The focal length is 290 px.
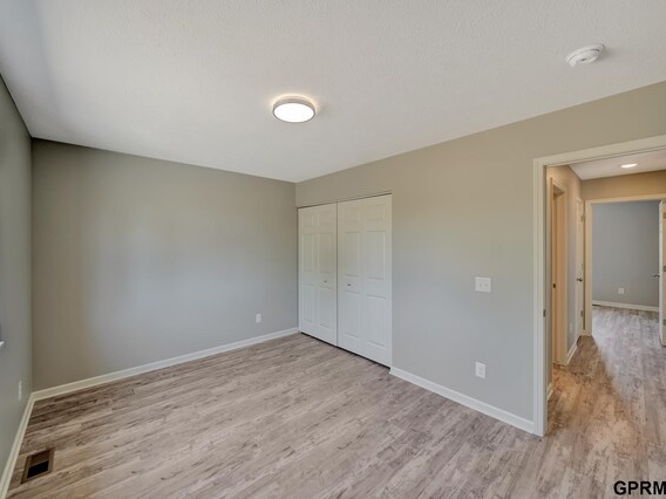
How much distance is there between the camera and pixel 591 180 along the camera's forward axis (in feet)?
14.5

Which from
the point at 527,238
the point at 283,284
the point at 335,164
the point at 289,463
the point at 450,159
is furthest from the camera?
the point at 283,284

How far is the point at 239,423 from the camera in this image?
2294 millimetres

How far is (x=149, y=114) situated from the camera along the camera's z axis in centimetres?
209

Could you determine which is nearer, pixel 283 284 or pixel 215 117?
pixel 215 117

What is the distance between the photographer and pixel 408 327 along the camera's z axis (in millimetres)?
3085

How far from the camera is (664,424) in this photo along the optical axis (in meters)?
2.38

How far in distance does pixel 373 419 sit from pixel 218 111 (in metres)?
2.69

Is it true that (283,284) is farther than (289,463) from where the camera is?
Yes

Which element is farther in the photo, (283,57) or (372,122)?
(372,122)

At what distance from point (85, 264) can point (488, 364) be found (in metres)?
3.86

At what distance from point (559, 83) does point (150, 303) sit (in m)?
4.00

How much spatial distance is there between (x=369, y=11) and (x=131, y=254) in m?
3.14

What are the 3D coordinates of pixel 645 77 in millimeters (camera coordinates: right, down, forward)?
(1787, -988, 1750)

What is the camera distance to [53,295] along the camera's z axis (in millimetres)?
2604

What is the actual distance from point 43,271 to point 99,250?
451 mm

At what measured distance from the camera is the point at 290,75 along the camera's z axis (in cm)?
164

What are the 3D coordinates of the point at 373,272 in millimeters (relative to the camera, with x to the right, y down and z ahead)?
(478, 274, 3535)

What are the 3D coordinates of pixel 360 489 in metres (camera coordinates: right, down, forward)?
(0.16, 1.42, 1.72)

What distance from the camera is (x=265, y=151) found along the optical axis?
2996 mm

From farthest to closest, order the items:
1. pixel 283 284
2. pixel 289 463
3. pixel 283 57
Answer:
pixel 283 284 > pixel 289 463 > pixel 283 57

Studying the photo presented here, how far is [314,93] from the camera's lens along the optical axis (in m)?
1.84

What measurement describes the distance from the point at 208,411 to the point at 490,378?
2.41 m
